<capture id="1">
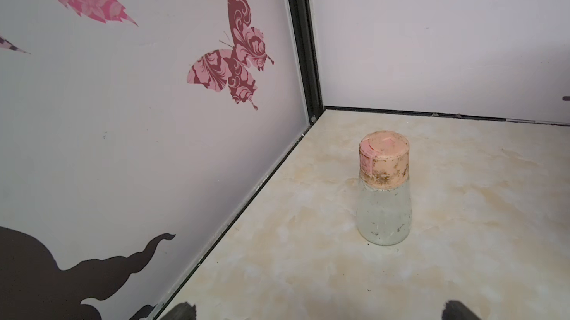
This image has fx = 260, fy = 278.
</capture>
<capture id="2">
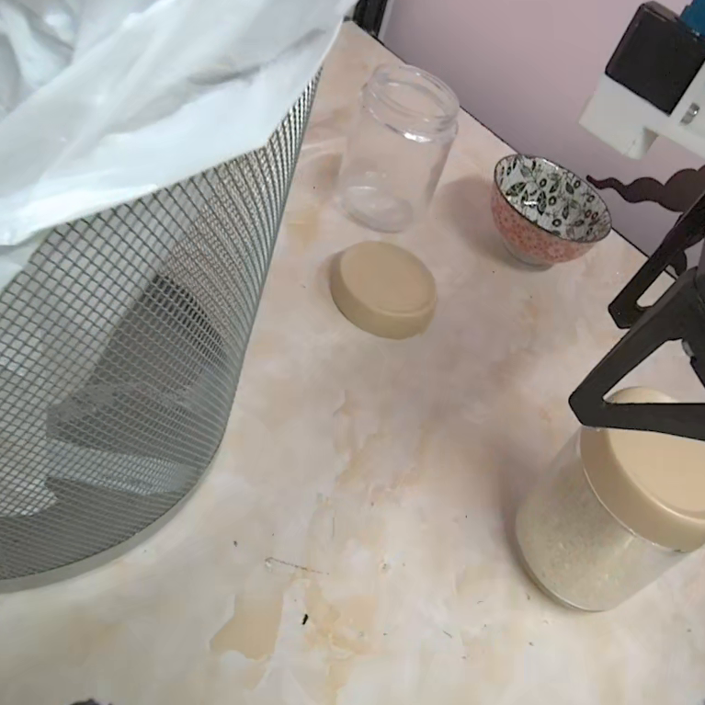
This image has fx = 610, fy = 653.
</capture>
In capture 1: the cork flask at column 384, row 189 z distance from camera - 0.244 m
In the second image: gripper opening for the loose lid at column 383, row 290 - 0.083 m
